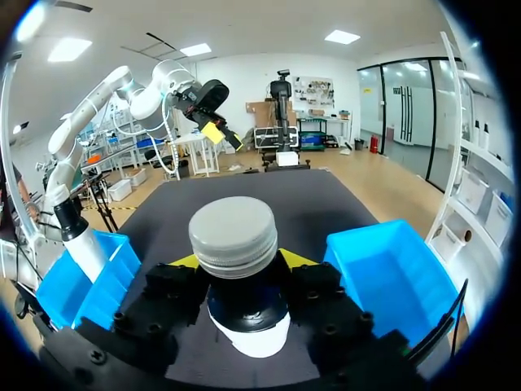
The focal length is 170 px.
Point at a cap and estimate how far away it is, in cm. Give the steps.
Pixel: (232, 231)
Edges: (192, 246), (275, 229)
Apparent span = √((275 − 192)² + (246 − 229)²) = 85 px
Physical span ≈ 4.3 cm
Distance = focal length × physical span / apparent span = 170 × 4.3 / 85 = 8.6 cm
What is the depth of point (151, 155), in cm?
227.0
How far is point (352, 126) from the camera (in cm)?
400.2
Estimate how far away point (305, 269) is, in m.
0.089
